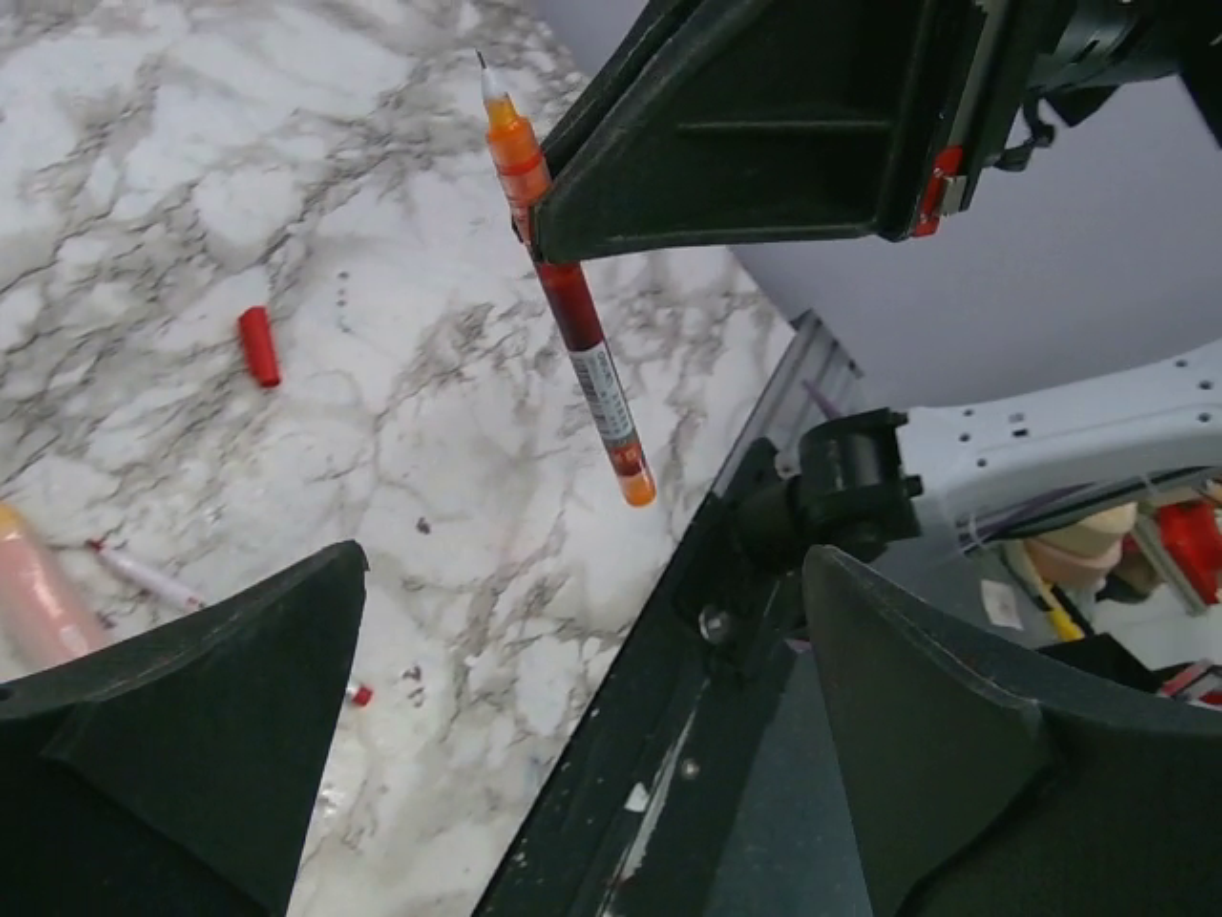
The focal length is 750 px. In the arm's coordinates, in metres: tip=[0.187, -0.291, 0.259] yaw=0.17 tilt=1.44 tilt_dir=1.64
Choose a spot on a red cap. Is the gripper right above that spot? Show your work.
Red cap: pixel (252, 325)
Spot straight below the gripper: (246, 740)
Gap right in the picture ≈ -0.047 m
Gap up in the picture ≈ 0.194 m
Picture right, in the arm's axes = (cos(yaw), sin(yaw)) = (cos(0.17), sin(0.17)) = (0.986, 0.169)
Picture up, in the arm's axes = (-sin(yaw), cos(yaw)) = (-0.169, 0.986)
Move = gap right × picture right + gap up × picture up = -0.047 × (0.986, 0.169) + 0.194 × (-0.169, 0.986) = (-0.079, 0.183) m
Goal = tip + move = (0.187, -0.291) + (-0.079, 0.183) = (0.108, -0.108) m
Distance to move = √((-0.079)² + 0.183²) = 0.199 m
Lined up (within 0.02 m)? 0.199 ≥ 0.02, so no
